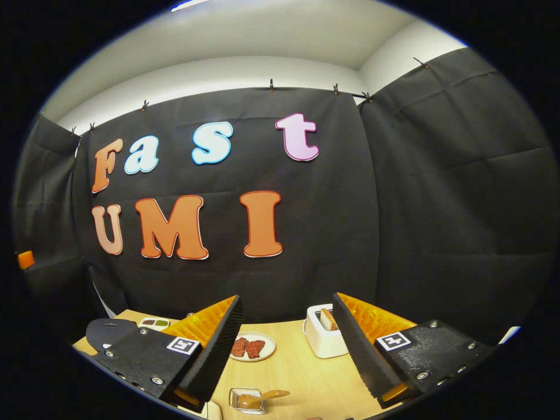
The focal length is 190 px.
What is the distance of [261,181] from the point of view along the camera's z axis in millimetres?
781

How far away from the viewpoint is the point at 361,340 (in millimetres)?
69

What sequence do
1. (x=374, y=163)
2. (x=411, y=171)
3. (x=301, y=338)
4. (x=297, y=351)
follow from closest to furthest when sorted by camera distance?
(x=297, y=351)
(x=301, y=338)
(x=411, y=171)
(x=374, y=163)

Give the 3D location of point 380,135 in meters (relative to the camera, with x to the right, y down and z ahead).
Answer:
(0.510, -0.441, 0.783)

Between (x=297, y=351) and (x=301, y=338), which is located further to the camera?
(x=301, y=338)

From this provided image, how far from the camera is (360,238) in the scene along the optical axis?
80.9cm

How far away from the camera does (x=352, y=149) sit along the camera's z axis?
0.835 m

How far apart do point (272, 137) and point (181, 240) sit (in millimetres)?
662

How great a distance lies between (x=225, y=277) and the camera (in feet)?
2.470

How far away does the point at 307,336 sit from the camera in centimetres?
54.6

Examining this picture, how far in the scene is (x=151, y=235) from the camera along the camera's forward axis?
2.329 feet

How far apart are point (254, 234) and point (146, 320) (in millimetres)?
811

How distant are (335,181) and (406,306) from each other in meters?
0.745

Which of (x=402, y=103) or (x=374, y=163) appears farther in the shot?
(x=374, y=163)

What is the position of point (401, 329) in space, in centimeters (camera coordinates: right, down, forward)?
(7.2, 8.0, 7.0)

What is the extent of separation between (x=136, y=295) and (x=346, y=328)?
1.123m

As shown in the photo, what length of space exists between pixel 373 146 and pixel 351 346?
100.4 cm

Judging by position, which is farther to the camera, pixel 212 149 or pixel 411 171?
pixel 212 149

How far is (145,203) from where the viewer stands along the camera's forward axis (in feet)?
2.318

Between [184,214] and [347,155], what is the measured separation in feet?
2.693

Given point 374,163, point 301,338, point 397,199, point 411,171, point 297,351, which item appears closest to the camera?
point 297,351

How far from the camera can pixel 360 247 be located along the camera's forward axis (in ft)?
2.644

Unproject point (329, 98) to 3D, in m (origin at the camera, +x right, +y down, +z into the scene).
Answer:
(0.275, -0.722, 0.851)
